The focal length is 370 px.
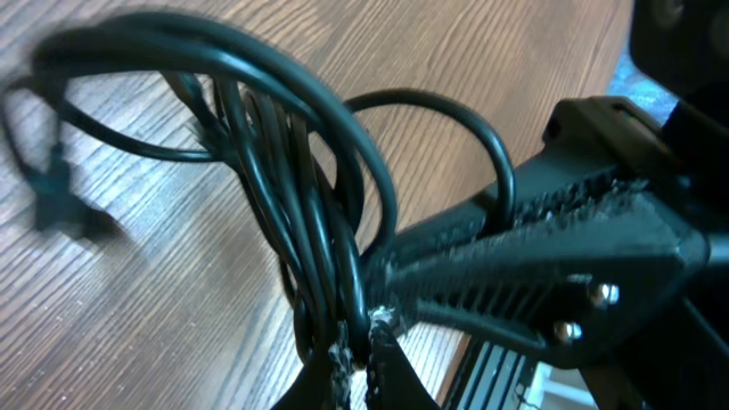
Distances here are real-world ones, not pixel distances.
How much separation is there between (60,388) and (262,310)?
12.7 centimetres

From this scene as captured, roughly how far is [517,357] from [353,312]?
361mm

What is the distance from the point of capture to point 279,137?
3.60 inches

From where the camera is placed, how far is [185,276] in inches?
10.37

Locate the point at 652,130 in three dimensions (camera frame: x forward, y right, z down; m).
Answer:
(0.120, 0.094, -0.025)

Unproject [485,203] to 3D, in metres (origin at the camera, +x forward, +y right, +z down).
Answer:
(0.107, 0.035, -0.001)

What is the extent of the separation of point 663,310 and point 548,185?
0.166 ft

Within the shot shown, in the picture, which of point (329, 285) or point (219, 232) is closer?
point (329, 285)

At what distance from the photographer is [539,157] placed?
114 millimetres

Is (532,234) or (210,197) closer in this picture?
(532,234)

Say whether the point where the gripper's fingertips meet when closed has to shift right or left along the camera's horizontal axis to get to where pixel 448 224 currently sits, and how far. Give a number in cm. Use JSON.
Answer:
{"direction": "right", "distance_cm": 2.5}

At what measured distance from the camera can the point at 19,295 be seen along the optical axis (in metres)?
0.220

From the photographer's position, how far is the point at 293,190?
9.2 centimetres

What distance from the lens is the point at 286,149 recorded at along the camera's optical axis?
0.302ft

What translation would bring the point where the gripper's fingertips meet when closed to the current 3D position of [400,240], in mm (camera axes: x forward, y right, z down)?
(12, 11, -24)

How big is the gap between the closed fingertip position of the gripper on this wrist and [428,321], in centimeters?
2.8

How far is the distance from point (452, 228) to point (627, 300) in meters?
0.049

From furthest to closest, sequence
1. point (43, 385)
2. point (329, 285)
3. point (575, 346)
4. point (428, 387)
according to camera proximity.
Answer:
point (428, 387) → point (43, 385) → point (575, 346) → point (329, 285)

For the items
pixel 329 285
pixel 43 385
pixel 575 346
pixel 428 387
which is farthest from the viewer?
pixel 428 387

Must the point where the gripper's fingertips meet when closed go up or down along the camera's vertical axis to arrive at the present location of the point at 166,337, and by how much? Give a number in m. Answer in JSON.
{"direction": "down", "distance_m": 0.057}

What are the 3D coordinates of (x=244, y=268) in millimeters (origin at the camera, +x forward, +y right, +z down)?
(284, -93, 48)

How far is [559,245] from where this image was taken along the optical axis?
9.2 cm

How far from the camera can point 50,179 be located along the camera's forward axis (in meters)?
0.235

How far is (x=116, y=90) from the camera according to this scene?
258 millimetres

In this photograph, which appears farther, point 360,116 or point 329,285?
point 360,116

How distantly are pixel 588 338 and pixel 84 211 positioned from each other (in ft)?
0.936

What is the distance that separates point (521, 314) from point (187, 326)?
0.763ft
